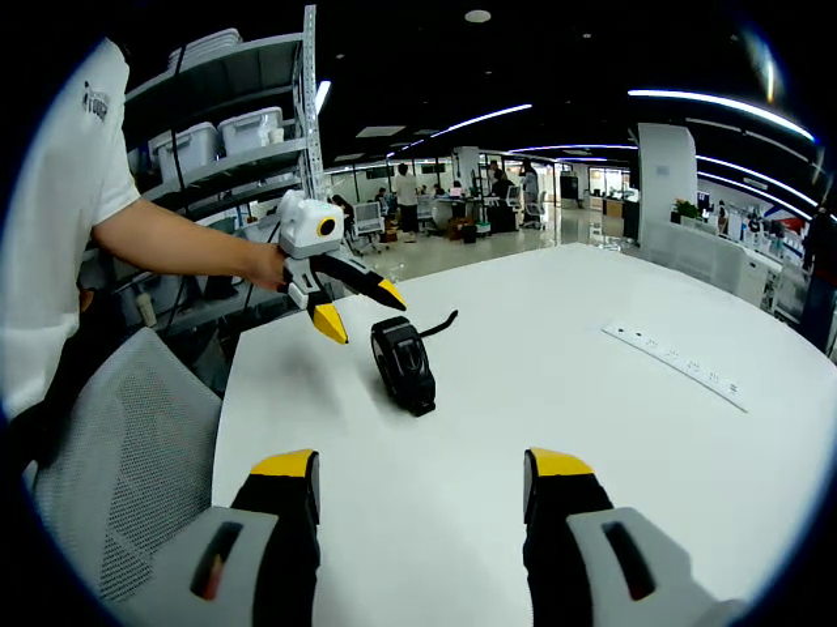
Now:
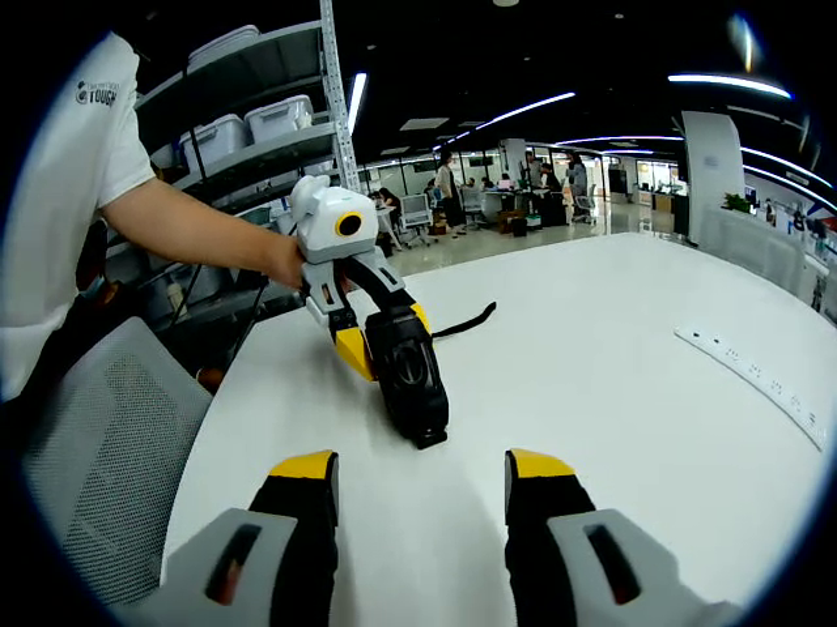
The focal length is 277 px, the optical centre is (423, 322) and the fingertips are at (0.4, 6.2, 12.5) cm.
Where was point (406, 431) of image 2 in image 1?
[405, 404]
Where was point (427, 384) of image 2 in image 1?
[421, 370]
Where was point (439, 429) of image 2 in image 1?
[429, 401]
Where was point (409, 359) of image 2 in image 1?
[412, 351]
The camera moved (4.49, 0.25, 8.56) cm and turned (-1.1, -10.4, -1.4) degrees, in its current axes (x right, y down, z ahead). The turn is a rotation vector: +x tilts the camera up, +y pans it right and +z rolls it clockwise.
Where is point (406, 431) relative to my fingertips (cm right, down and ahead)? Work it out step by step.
In image 1: (405, 404)
Lens distortion: small
With the camera's turn undone = (405, 404) rotated by (1.1, 10.4, 1.4) degrees = (453, 399)
Parallax in x = 453 - 406 = 47 px
Pixels from centre = 453 - 423 = 30 px
Depth = (focal length * move right - pixels from centre * move ahead) / parallax = (277 * 4.49 - 30 * 8.56) / 47 = (1243.73 - 256.8) / 47 = 986.93 / 47 = 21.0 cm
Right of the camera: about -1.4 cm
Down from the camera: about 8.8 cm
Offset = (right, down, depth) - fingertips = (-1.4, 8.8, 21.0) - (0.4, 6.2, 12.5) = (-1.8, 2.6, 8.5) cm
Between the fingers? no
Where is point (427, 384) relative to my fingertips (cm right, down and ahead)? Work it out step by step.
In image 1: (421, 370)
Lens distortion: small
With the camera's turn undone = (421, 370) rotated by (1.1, 10.4, 1.4) degrees = (471, 366)
Parallax in x = 471 - 427 = 44 px
Pixels from centre = 471 - 423 = 48 px
Depth = (focal length * move right - pixels from centre * move ahead) / parallax = (277 * 4.49 - 48 * 8.56) / 44 = (1243.73 - 410.88) / 44 = 832.85 / 44 = 18.9 cm
Right of the camera = (x - centre x) * depth / focal length = (427 - 423) * 18.9 / 277 = 0.3 cm
Down from the camera = (y - centre y) * depth / focal length = (384 - 322) * 18.9 / 277 = 4.2 cm
Offset = (right, down, depth) - fingertips = (0.3, 4.2, 18.9) - (0.4, 6.2, 12.5) = (-0.1, -2.0, 6.4) cm
Between the fingers? no
